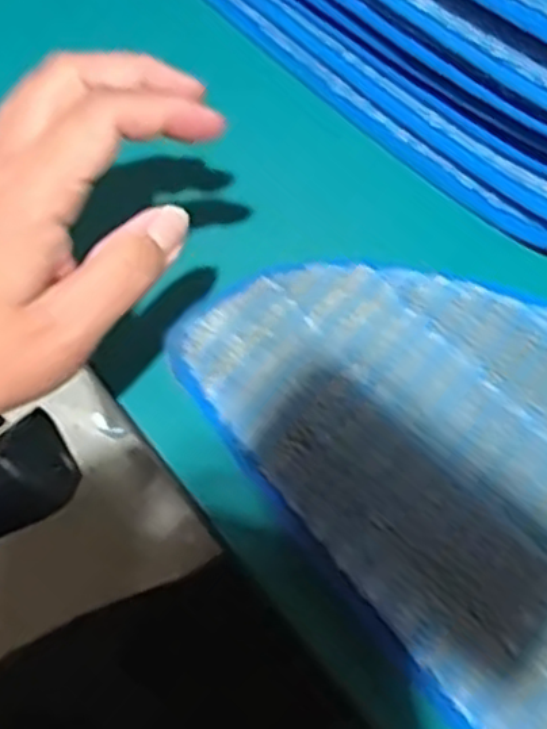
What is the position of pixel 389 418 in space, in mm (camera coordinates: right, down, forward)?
(40, 18, 310)

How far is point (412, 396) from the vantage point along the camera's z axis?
0.311 metres

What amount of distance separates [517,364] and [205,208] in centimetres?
15.4

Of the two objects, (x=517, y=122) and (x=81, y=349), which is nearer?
(x=81, y=349)

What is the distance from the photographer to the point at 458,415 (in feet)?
1.010

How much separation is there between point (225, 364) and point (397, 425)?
0.216 feet

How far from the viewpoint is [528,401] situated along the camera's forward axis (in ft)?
1.017

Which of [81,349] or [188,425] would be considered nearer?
[81,349]

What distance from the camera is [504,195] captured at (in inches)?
14.92

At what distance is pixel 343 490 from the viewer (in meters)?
0.305

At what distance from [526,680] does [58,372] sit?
16.7 centimetres

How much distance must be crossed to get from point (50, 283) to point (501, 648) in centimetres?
17.5

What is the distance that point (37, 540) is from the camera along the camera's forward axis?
104.1cm

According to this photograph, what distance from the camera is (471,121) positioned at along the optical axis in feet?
1.211

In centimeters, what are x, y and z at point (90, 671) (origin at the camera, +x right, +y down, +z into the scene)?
(-9.9, 16.4, 50.9)

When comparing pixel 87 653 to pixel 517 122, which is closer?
pixel 517 122

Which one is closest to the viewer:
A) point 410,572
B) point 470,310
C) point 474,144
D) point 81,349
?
point 81,349

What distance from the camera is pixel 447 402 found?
1.016ft

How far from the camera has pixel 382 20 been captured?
0.371 meters

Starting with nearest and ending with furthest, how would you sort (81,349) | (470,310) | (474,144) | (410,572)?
(81,349) → (410,572) → (470,310) → (474,144)

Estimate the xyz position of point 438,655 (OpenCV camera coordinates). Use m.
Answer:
(0.051, 0.088, 0.286)

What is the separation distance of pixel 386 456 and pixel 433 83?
16.9cm

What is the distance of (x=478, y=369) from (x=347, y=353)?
4.7 centimetres
